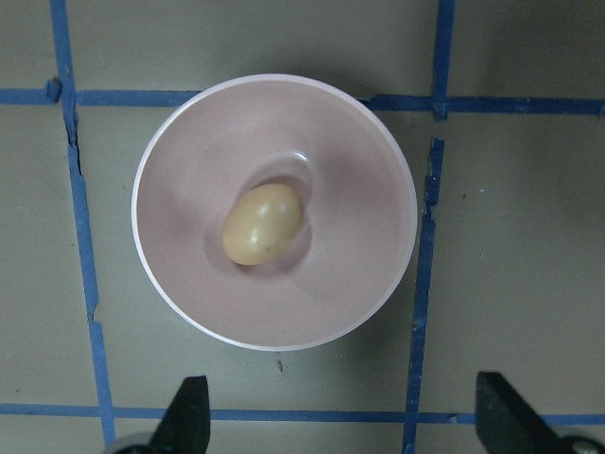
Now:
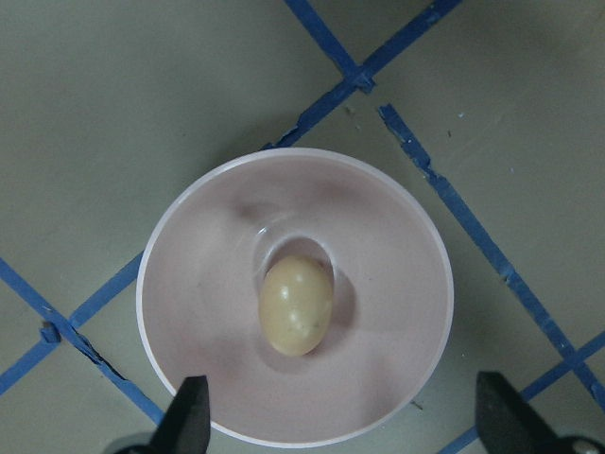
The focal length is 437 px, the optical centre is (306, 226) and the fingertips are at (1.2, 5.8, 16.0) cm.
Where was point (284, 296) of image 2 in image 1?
[262, 211]
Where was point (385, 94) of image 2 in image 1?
[445, 131]
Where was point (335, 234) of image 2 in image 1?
[330, 199]
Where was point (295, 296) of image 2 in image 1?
[270, 217]
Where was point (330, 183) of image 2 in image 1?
[360, 160]
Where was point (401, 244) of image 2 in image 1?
[373, 242]
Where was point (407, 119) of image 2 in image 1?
[446, 162]
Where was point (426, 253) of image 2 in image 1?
[390, 261]
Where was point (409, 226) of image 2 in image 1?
[392, 234]
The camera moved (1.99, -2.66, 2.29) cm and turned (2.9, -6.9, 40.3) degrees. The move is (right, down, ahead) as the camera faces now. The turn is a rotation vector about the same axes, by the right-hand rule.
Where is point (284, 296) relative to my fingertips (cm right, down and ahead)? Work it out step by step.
Match in image 1: (262, 211)
Lens distortion: small
Without the rotation = (262, 211) rotated by (-2.9, 6.9, -40.3) degrees = (319, 246)
Shift in y = 246 − 296 = -50 px
Pixels from centre = 246 − 226 = 20 px
Depth = (focal length × move down − pixels from centre × move ahead) / shift = (437 × (-2.66) − 20 × 2.29) / (-50) = (-1162.42 − 45.8) / (-50) = -1208.22 / (-50) = 24.2 cm
Right of the camera = (x − centre x) × depth / focal length = (284 − 306) × 24.2 / 437 = -1.2 cm
Down from the camera = (y − centre y) × depth / focal length = (296 − 226) × 24.2 / 437 = 3.9 cm
From the fingertips = (right, down, depth) − fingertips = (-1.2, 3.9, 24.2) − (1.2, 5.8, 16.0) = (-2.4, -1.9, 8.2) cm
Between the fingers? no
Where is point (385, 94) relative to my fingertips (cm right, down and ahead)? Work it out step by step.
Match in image 1: (445, 131)
Lens distortion: small
Without the rotation = (445, 131) rotated by (-2.9, 6.9, -40.3) degrees = (408, 63)
Shift in y = 63 − 94 = -31 px
Pixels from centre = 63 − 226 = -163 px
Depth = (focal length × move down − pixels from centre × move ahead) / shift = (437 × (-2.66) − (-163) × 2.29) / (-31) = (-1162.42 − (-373.27)) / (-31) = -789.15 / (-31) = 25.5 cm
Right of the camera = (x − centre x) × depth / focal length = (385 − 306) × 25.5 / 437 = 4.6 cm
Down from the camera = (y − centre y) × depth / focal length = (94 − 226) × 25.5 / 437 = -7.7 cm
From the fingertips = (right, down, depth) − fingertips = (4.6, -7.7, 25.5) − (1.2, 5.8, 16.0) = (3.4, -13.5, 9.5) cm
Between the fingers? no
